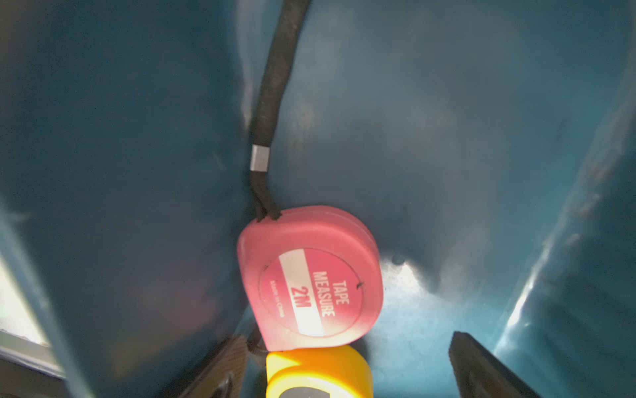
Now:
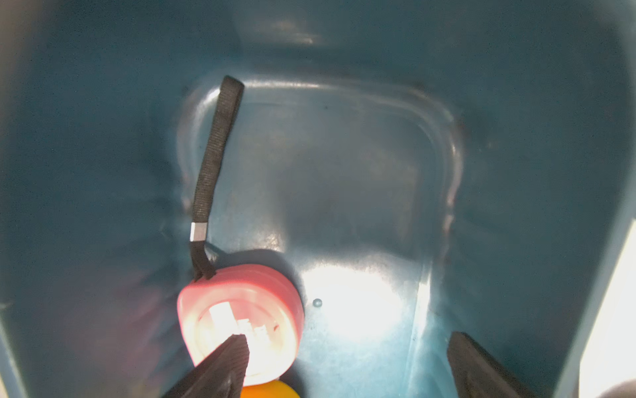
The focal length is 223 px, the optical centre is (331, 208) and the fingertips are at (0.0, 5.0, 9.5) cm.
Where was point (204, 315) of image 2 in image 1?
[272, 263]
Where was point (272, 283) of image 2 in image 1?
[355, 231]
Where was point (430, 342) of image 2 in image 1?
[532, 316]
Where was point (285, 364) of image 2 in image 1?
[363, 328]
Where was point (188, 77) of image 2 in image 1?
out of view
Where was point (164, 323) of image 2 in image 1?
[221, 271]
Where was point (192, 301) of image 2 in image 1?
[256, 246]
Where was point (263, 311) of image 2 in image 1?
[345, 265]
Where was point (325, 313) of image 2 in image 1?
[406, 272]
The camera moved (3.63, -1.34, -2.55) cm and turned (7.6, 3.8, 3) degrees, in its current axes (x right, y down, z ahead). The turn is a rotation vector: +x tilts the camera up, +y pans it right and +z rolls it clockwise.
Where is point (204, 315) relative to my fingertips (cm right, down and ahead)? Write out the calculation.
Match in image 1: (272, 263)
Lens distortion: small
Corrected for the turn = (272, 263) rotated by (-7.6, -3.8, -3) degrees = (257, 301)
Disparity in x = 257 − 204 = 53 px
Pixels from centre = 257 − 331 = -74 px
Depth = (focal length × move right − pixels from centre × move ahead) ÷ disparity = (223 × 3.63 − (-74) × (-2.55)) ÷ 53 = (809.49 − 188.7) ÷ 53 = 620.79 ÷ 53 = 11.7 cm
Right of the camera ≈ -6.7 cm
Down from the camera ≈ 5.3 cm
From the fingertips = (right, down, depth) − fingertips = (-6.7, 5.3, 11.7) − (0.0, 5.0, 9.5) = (-6.7, 0.3, 2.2) cm
Between the fingers? no
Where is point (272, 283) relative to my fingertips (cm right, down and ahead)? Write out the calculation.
Match in image 1: (355, 231)
Lens distortion: small
Corrected for the turn = (355, 231) rotated by (-7.6, -3.8, -3) degrees = (342, 260)
Disparity in x = 342 − 272 = 70 px
Pixels from centre = 342 − 331 = 11 px
Depth = (focal length × move right − pixels from centre × move ahead) ÷ disparity = (223 × 3.63 − 11 × (-2.55)) ÷ 70 = (809.49 − (-28.05)) ÷ 70 = 837.54 ÷ 70 = 12.0 cm
Right of the camera ≈ -3.2 cm
Down from the camera ≈ 3.8 cm
From the fingertips = (right, down, depth) − fingertips = (-3.2, 3.8, 12.0) − (0.0, 5.0, 9.5) = (-3.2, -1.2, 2.5) cm
Between the fingers? no
